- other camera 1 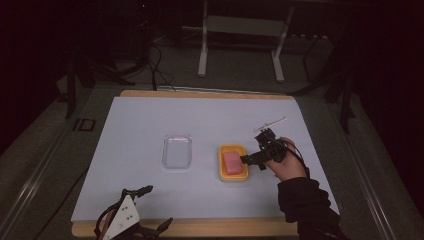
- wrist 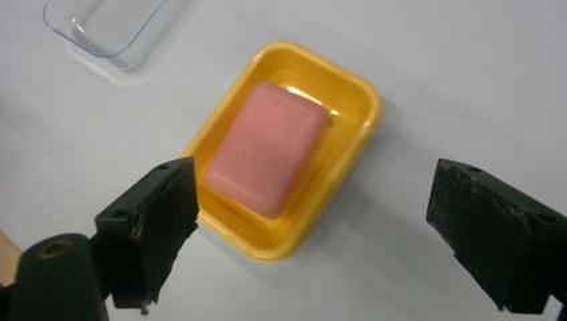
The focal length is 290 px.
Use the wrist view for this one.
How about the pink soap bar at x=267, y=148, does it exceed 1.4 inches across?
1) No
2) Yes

2) Yes

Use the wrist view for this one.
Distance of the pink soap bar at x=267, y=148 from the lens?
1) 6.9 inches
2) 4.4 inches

1) 6.9 inches

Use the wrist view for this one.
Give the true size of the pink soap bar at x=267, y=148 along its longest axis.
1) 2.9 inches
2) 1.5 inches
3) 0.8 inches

1) 2.9 inches

